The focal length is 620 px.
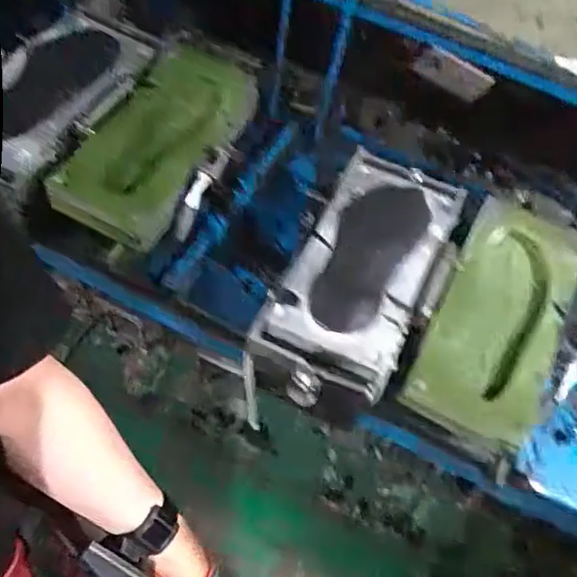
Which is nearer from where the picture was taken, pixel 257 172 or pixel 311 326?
pixel 311 326

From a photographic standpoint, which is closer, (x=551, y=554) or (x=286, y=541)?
(x=551, y=554)

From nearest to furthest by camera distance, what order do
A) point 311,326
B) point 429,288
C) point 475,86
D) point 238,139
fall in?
point 311,326 → point 429,288 → point 238,139 → point 475,86

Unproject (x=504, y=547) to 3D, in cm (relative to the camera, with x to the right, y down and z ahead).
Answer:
(52.3, 62.8, 150.1)

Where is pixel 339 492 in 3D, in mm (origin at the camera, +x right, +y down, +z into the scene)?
(137, 543, 1648)

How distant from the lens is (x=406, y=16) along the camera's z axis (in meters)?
1.593

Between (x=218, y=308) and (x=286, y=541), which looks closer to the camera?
(x=218, y=308)

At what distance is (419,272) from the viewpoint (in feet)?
3.291

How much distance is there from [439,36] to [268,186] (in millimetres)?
831

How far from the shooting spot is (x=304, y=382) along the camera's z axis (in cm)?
84.7

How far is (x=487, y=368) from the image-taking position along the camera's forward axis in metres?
0.965

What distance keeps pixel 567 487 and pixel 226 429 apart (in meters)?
0.956

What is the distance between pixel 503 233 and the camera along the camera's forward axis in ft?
3.179

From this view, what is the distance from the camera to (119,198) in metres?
0.984

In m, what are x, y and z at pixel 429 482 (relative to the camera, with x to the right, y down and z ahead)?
(0.369, 0.506, 1.612)

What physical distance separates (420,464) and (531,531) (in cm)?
29.9

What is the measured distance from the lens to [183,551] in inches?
23.37

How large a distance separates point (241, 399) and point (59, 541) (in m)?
1.166

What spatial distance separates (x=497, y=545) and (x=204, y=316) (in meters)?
0.975

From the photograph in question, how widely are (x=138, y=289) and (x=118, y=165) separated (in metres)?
0.240

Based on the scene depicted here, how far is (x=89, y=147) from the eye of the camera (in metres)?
1.002

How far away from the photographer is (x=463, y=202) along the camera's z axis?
1028mm

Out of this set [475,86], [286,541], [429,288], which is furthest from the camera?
[475,86]
